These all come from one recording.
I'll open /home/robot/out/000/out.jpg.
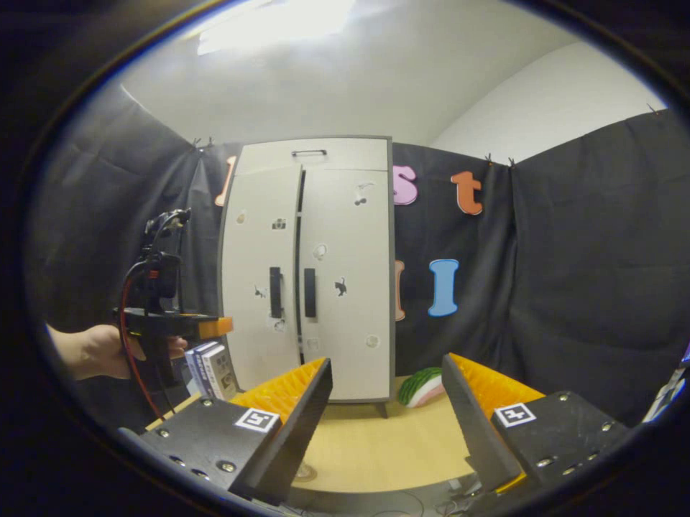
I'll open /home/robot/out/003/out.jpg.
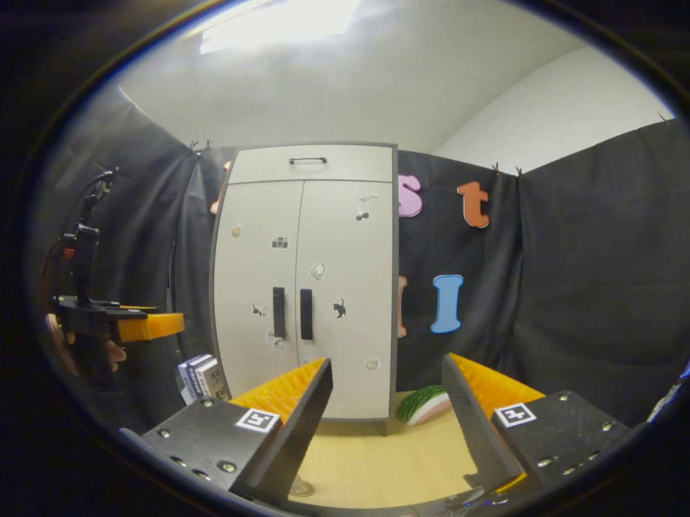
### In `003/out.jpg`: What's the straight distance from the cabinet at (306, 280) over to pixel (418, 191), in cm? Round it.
roughly 75 centimetres

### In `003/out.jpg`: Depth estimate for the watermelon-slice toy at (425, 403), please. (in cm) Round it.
Maybe 66 centimetres.

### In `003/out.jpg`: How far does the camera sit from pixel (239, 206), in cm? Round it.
61 centimetres or so.

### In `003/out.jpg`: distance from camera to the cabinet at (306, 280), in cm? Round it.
I'd estimate 59 centimetres.

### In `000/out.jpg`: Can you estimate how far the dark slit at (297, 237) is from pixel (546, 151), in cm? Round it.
Roughly 144 centimetres in a straight line.

